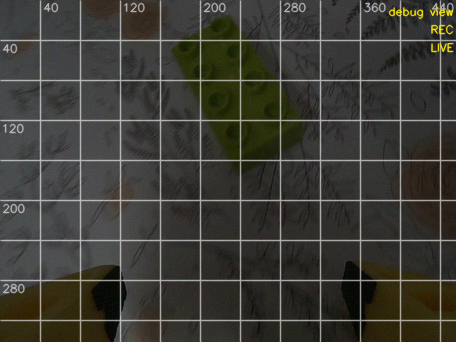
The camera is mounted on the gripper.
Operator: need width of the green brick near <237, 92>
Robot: 30 millimeters
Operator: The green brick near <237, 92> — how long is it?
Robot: 65 millimeters
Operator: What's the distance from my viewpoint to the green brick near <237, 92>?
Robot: 111 millimeters
